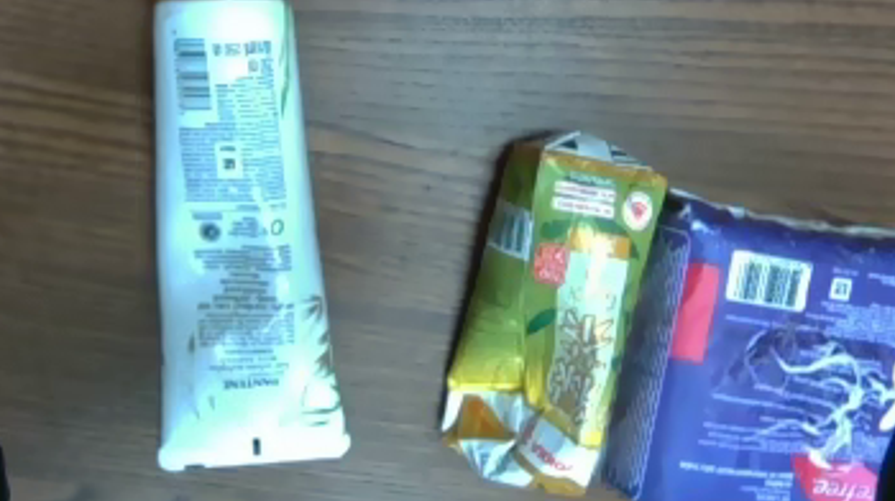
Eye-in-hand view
Is there more horizontal room between the purple Carefree pack at x=799, y=313 and the left edge of the photo than between it and the right edge?

Yes.

Swinging the camera left or right: which one points it more away from the purple Carefree pack at x=799, y=313?

Left.

